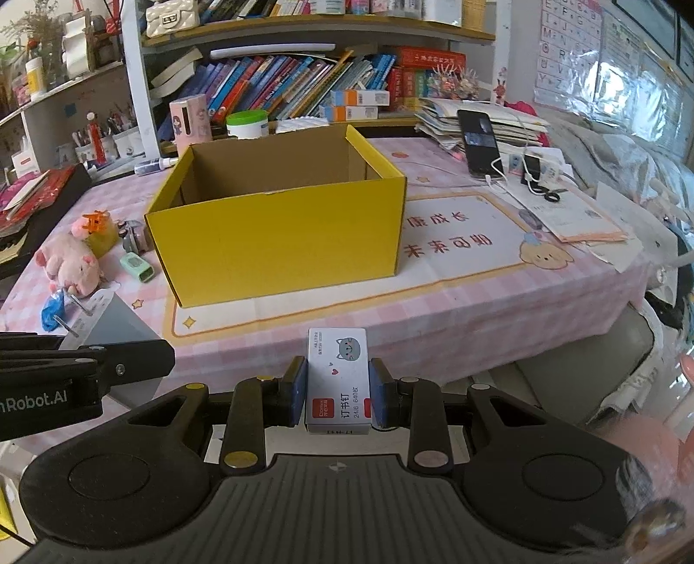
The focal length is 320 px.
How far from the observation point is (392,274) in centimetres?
36.4

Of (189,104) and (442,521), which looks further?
(189,104)

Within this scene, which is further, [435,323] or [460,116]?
[460,116]

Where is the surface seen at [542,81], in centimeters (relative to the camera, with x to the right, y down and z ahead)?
(92.6, -91.9, 100.1)

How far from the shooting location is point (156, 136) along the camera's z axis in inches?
25.72

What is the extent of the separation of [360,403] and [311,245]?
0.212 m

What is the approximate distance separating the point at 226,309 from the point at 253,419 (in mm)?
279

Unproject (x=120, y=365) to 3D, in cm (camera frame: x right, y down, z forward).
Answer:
(-8.2, 3.0, 10.2)

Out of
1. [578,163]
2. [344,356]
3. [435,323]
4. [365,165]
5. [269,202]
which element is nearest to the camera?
[344,356]

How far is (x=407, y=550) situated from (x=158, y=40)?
0.874 metres

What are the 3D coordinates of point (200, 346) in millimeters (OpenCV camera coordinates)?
(-132, 58, 296)

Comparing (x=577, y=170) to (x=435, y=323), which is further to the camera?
(x=577, y=170)

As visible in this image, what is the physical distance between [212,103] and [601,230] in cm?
92.9

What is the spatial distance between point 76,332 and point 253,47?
0.790 meters

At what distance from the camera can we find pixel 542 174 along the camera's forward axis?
543mm

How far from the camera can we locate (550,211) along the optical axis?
47.7cm

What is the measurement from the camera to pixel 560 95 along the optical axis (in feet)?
3.458

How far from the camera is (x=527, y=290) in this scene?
1.145ft

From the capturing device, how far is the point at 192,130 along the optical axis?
23.45 inches

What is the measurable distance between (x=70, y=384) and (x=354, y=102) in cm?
85.9

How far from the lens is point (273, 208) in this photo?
0.914 feet

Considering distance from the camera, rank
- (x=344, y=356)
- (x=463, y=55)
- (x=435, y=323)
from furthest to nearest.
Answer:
1. (x=463, y=55)
2. (x=435, y=323)
3. (x=344, y=356)

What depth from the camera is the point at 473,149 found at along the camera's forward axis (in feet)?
1.878
